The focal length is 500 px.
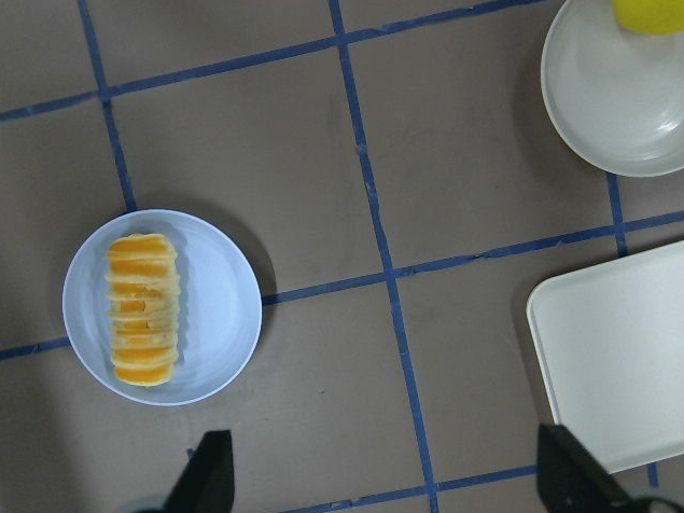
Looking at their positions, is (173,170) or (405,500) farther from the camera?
(405,500)

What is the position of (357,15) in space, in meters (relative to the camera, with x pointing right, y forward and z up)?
(0.015, 0.489, 0.235)

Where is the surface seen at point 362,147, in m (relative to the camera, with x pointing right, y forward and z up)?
(0.020, 0.502, 0.110)

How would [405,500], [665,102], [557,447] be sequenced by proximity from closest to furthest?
[557,447]
[665,102]
[405,500]

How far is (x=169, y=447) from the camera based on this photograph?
544 mm

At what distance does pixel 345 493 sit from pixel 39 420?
0.34 metres

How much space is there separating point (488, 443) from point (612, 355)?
0.16 m

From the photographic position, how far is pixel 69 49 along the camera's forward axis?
49.8cm

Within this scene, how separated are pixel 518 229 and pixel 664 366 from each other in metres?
0.21

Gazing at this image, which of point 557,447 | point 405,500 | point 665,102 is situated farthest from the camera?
point 405,500

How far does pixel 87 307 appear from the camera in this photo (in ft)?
1.69

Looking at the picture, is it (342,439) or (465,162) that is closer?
(465,162)

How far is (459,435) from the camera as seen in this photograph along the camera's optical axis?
0.53m

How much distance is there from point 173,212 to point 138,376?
0.537 feet

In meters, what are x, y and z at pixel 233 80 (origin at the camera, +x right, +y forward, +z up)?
(-0.108, 0.498, 0.175)

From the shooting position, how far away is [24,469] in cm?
55.0

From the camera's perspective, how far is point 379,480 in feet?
1.78

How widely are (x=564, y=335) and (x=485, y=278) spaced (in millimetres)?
102

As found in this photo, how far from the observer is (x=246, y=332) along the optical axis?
20.29 inches

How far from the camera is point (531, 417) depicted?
1.740 ft

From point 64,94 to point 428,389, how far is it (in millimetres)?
479

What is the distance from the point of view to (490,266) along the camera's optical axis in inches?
20.21

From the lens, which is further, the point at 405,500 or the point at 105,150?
the point at 405,500
